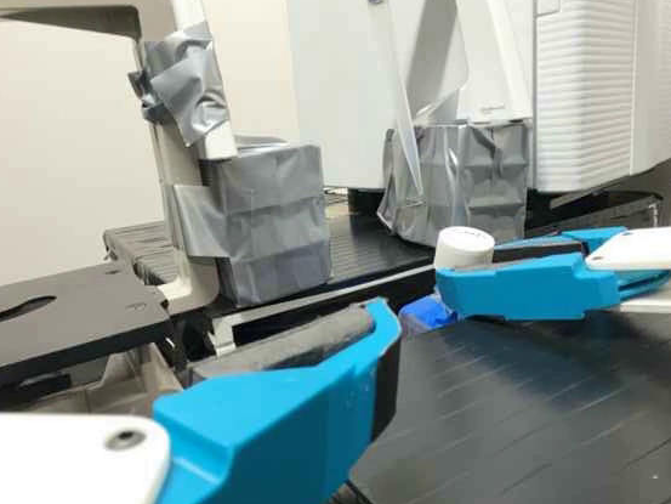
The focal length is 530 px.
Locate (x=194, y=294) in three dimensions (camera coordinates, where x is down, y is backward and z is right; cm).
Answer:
(3.1, -38.8, -10.4)

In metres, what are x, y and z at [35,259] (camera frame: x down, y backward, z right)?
(0.014, -0.989, -0.564)

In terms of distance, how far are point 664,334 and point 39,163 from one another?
1007 millimetres

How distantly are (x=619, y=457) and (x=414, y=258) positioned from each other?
11.74 inches

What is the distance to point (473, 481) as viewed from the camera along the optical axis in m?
0.193

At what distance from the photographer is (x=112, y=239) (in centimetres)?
74.5

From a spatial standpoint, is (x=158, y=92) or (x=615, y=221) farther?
(x=615, y=221)

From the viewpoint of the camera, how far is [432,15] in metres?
0.548

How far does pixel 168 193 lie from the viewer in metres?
0.377

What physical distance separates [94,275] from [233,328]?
125 millimetres

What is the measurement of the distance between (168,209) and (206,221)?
0.125ft

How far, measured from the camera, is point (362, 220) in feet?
2.254

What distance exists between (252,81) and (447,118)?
2.286 feet

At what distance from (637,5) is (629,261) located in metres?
0.388

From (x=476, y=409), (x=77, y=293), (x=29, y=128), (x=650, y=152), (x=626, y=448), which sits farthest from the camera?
(x=29, y=128)

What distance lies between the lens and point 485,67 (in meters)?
0.480

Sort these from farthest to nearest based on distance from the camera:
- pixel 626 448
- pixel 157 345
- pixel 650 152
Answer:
pixel 650 152 > pixel 157 345 > pixel 626 448

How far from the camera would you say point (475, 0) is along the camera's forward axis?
0.473m

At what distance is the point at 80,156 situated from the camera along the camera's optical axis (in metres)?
0.993

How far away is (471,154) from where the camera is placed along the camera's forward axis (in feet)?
1.494

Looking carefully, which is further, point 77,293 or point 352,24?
point 352,24

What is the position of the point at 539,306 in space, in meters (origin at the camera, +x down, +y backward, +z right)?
(0.030, -0.297, 0.112)

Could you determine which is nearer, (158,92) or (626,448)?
(626,448)
